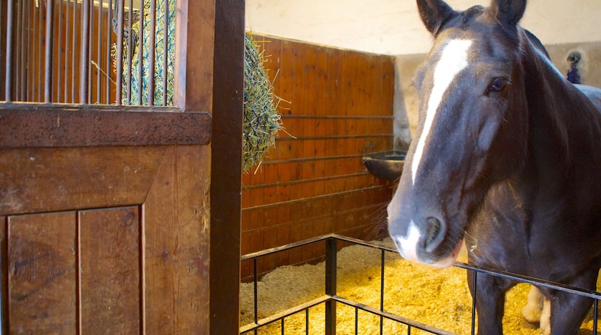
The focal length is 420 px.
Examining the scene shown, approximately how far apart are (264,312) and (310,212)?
4.04 feet

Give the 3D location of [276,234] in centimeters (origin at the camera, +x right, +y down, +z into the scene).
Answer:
(-20, 56, 355)

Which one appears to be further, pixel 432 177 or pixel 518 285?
pixel 518 285

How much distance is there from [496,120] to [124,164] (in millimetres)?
888

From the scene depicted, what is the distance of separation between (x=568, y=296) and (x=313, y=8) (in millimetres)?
5353

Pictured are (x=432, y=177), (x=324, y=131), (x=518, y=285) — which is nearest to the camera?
(x=432, y=177)

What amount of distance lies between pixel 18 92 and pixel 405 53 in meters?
3.96

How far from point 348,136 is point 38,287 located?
11.9 feet

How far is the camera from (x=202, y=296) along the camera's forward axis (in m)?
0.91

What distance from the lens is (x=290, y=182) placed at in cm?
366

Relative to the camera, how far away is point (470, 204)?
1.07 m

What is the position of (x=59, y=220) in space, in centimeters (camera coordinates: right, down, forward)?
(-41, 9, 75)

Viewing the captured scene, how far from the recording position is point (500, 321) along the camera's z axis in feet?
5.30

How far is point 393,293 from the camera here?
10.2 feet

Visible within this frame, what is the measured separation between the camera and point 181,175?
0.85 metres

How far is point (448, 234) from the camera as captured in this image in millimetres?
996

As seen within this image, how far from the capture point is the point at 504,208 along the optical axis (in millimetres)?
1485

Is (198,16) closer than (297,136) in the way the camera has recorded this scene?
Yes

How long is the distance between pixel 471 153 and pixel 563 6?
11.5 ft

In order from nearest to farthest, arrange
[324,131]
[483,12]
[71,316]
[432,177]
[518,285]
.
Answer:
1. [71,316]
2. [432,177]
3. [483,12]
4. [518,285]
5. [324,131]

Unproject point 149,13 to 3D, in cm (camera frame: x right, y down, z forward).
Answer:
(-43, -44, 122)

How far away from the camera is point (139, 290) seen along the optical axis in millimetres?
841

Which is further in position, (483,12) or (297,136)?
(297,136)
